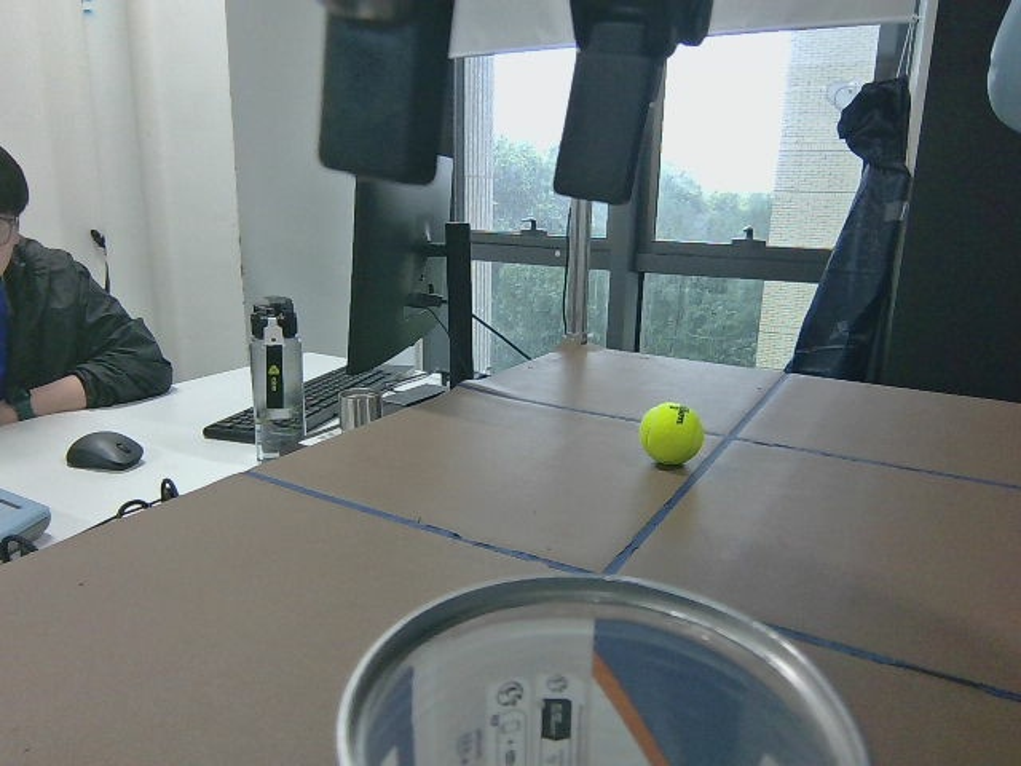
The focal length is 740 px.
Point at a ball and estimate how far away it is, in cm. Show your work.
Location: (672, 431)
Endpoints: (671, 402), (671, 465)
Apparent size = 465 - 402 = 63 px
Actual size: about 6.6 cm
Distance from the camera = focal length * actual size / apparent size = 740 * 6.6 / 63 = 77.5 cm
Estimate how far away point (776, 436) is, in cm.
91.5
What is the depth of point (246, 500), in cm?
68.9
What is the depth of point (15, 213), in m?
1.19
